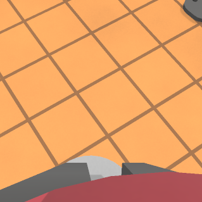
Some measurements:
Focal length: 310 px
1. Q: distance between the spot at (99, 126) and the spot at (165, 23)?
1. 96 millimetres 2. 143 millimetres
1. 96 millimetres
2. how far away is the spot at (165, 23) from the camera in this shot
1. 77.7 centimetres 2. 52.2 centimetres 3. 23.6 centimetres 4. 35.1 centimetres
3. 23.6 centimetres
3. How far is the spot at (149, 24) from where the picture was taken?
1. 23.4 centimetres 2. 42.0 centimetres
1. 23.4 centimetres
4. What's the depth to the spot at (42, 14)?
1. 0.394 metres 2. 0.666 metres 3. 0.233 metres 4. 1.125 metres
3. 0.233 metres
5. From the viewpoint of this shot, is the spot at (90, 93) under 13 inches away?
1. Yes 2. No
1. Yes
